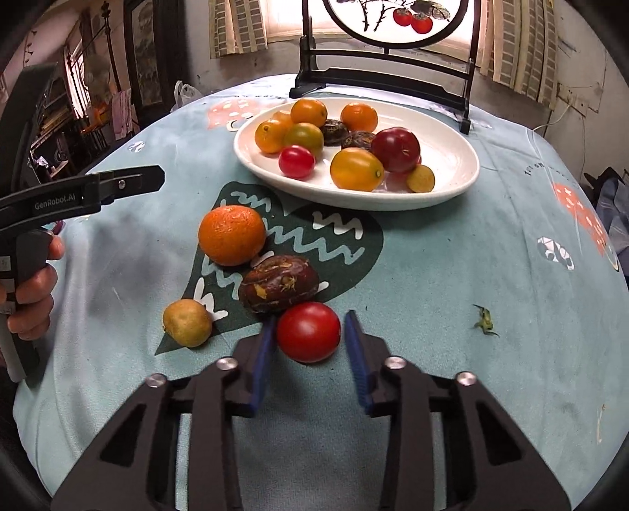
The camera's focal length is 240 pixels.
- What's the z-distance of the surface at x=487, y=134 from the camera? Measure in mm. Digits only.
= 317
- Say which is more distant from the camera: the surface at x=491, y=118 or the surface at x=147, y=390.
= surface at x=491, y=118
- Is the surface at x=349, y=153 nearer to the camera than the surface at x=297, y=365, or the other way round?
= surface at x=297, y=365
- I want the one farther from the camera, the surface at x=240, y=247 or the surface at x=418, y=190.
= surface at x=418, y=190
